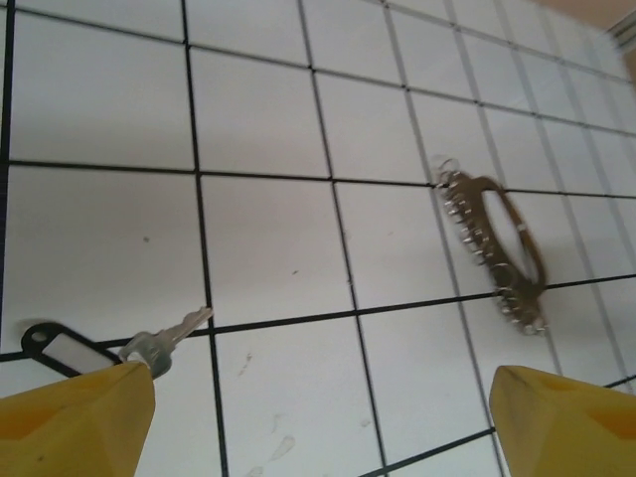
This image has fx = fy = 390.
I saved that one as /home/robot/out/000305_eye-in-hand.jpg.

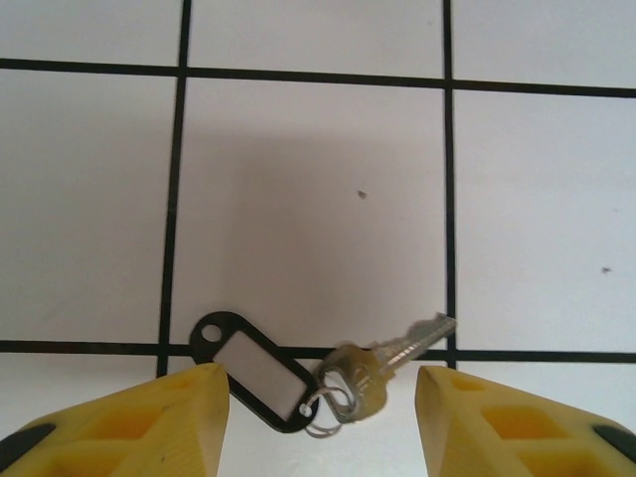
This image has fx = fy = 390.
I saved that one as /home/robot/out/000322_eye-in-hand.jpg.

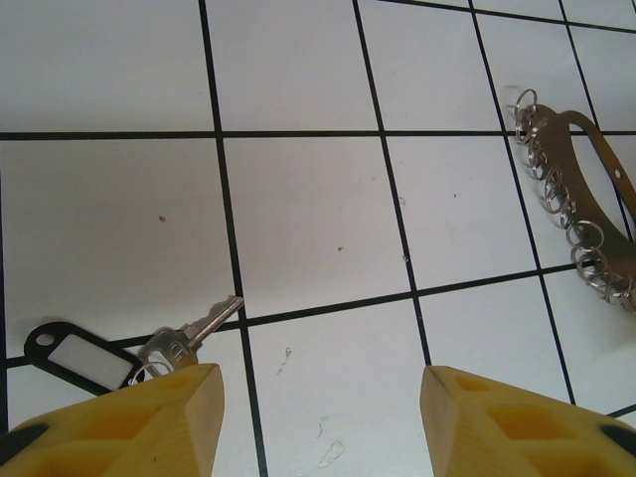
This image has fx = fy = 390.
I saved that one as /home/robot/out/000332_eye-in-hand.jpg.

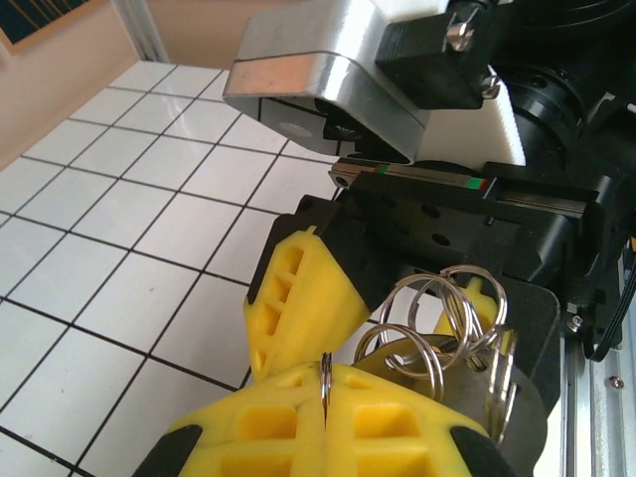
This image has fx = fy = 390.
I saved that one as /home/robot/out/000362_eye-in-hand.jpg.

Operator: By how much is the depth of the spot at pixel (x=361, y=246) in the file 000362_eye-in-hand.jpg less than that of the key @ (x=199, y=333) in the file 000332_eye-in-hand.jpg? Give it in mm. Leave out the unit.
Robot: 26
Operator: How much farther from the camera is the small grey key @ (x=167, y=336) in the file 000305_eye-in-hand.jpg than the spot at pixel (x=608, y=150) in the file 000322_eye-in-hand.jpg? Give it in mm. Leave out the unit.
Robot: 66
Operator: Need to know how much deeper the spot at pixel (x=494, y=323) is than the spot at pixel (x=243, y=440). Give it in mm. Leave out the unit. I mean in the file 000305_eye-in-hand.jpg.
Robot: 113
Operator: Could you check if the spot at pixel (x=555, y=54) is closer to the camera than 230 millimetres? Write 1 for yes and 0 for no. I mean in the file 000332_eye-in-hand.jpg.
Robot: 0
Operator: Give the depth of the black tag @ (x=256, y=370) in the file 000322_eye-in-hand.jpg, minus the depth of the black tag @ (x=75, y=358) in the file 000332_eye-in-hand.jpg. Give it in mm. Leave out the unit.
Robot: -31
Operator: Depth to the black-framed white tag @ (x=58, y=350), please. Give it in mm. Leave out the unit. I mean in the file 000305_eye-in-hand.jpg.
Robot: 188
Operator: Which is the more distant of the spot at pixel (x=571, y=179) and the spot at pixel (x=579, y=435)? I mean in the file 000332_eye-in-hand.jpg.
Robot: spot at pixel (x=571, y=179)
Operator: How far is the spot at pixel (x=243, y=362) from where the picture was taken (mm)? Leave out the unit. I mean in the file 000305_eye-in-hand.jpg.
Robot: 229
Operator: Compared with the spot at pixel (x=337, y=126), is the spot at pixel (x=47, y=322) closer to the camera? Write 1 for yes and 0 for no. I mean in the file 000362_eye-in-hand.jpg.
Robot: 0
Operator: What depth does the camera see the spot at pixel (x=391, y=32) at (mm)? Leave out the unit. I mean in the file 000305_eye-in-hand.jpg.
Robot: 386
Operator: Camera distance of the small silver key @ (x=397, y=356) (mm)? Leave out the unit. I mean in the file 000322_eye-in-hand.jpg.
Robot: 136
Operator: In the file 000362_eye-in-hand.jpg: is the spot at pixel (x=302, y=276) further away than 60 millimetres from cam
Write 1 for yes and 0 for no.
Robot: 1
